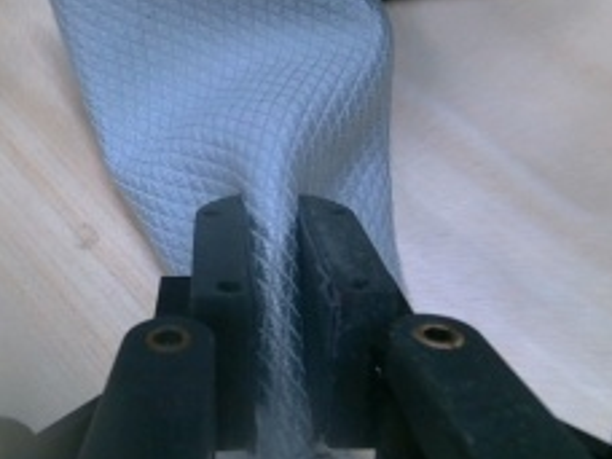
- Is the cloth near (229, 63) nearer to the camera than point (532, 159), or the other way round? Use a full sentence.
- Comparing how far point (532, 159) and the cloth near (229, 63) are from the camera, the nearer is the cloth near (229, 63).
- Please compute the straight-line distance between the cloth near (229, 63) and point (46, 157). (in millimeters) A rough figure will do. Use a full sentence.
- Measured in 3D, the distance from the cloth near (229, 63) to point (46, 157) is 57 mm.
- ok so point (409, 331) and point (492, 213), which one is further away from the camera in this shot
Use a full sentence.
- As for point (409, 331) and point (492, 213), the farther away is point (492, 213).
- Distance from camera: which is greater, point (46, 157) or point (253, 385)? Use a full sentence.
- Between point (46, 157) and point (253, 385), the more distant from the lens is point (46, 157).
- What's the spatial distance between point (253, 385) and point (173, 379)? (in millimeters) A rough figure will do. Use a full sentence.
- Taking depth into account, point (253, 385) and point (173, 379) are 20 mm apart.
- For this image, determine the depth of point (173, 379). (in millimeters) A rough figure will do. Use a full sentence.
- Point (173, 379) appears at a camera distance of 60 mm.
- What distance separates point (546, 361) from the camera? (in millimeters) A rough figure will do. Use a full sentence.
- Measured from the camera, point (546, 361) is 129 mm away.
